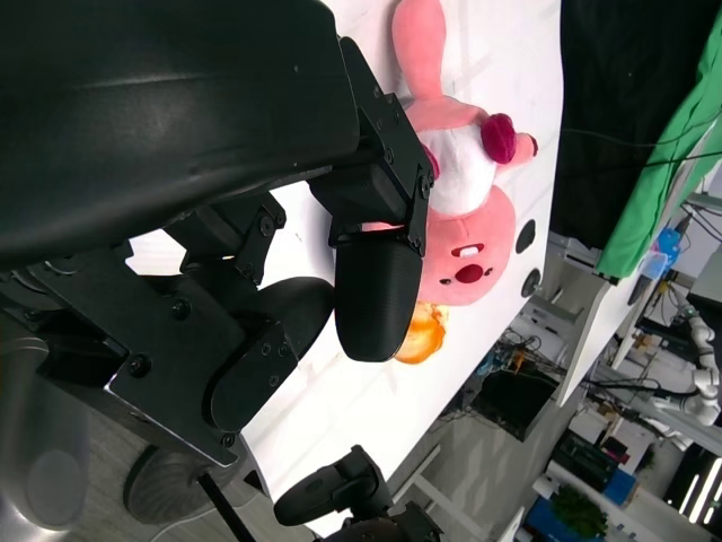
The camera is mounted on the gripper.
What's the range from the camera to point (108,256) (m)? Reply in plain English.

From where the picture was taken, point (108,256) is about 0.071 m away.

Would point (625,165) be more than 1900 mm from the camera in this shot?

no

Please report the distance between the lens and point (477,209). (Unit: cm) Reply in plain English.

In camera coordinates, point (477,209) has a depth of 34.7 cm.

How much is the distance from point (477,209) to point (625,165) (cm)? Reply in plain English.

Measured in 3D, the distance from point (477,209) to point (625,165) is 67.0 cm.

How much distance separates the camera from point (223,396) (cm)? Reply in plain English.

From the viewpoint of this photo, point (223,396) is 9.5 cm away.

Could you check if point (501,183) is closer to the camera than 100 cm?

yes

